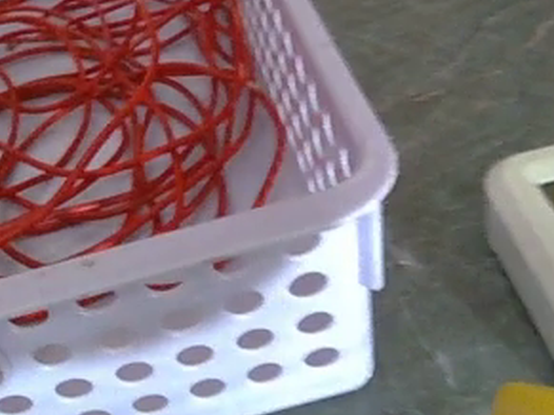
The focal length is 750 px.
[request] Estimate, in the real 3D scene, the distance from the point at (139, 48) to the point at (77, 318). Report lengths in centimeters. Round it.
[reply] around 22 cm
[request] How far does the camera sit from the point at (42, 48)? Report lengths in centimeters. Round it.
[reply] around 36 cm
[request] How far off is the point at (227, 10) from whoever took this picture? Report lengths in centimeters. Round it.
[reply] around 35 cm
[request] Guess how far the point at (474, 120) is from the lens. Report lengths in centimeters. Round it.
[reply] around 29 cm
[request] Next, the distance between the point at (505, 219) and the point at (42, 48). Report lengths in centimeters. Round it.
[reply] around 25 cm
[request] Say whether the point at (505, 219) is located less than 30 cm from the camera that shot this.
[reply] yes
